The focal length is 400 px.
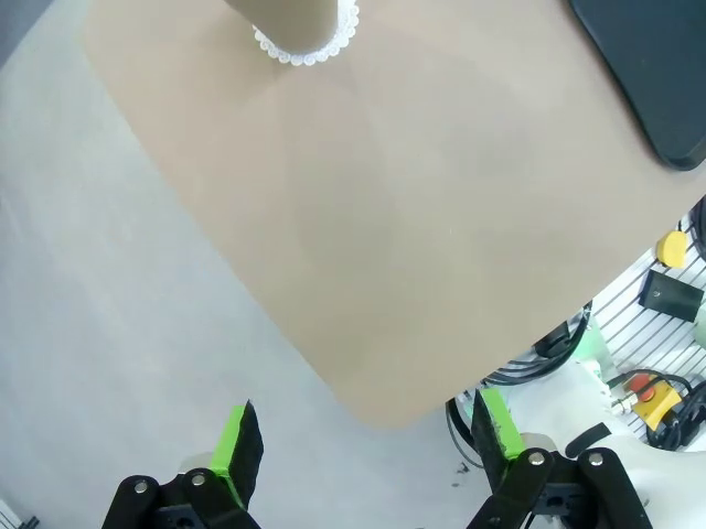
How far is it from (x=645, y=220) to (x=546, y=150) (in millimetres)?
148

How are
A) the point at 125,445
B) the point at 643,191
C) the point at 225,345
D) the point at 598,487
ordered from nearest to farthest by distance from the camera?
1. the point at 598,487
2. the point at 643,191
3. the point at 225,345
4. the point at 125,445

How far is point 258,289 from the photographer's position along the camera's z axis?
1.250 ft

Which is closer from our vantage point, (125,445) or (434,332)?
(434,332)

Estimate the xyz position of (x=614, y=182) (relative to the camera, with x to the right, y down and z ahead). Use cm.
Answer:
(27.2, -8.7, 34.2)

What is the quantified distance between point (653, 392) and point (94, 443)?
206.5 cm

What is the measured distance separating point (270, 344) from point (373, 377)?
958 mm

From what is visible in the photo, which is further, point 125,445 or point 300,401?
point 125,445

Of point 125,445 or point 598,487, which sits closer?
point 598,487

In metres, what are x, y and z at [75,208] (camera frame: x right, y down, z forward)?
(-1.038, -0.218, 1.241)

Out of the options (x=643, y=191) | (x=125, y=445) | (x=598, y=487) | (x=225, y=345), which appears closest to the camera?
(x=598, y=487)

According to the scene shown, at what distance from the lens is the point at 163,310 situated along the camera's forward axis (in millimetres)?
1287

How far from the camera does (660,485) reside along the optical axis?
0.25 m

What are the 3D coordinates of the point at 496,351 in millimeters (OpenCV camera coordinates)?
(150, 87, 387)

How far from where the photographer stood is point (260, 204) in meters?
0.36

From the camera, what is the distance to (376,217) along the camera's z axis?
36.0 cm

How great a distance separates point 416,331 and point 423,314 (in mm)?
18

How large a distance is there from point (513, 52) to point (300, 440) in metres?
1.40

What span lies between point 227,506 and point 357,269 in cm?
29.9

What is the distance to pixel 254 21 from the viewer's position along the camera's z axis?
23.2 cm

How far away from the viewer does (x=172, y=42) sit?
0.32m

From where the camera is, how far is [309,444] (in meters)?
1.38

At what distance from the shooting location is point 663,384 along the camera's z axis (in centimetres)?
50.1
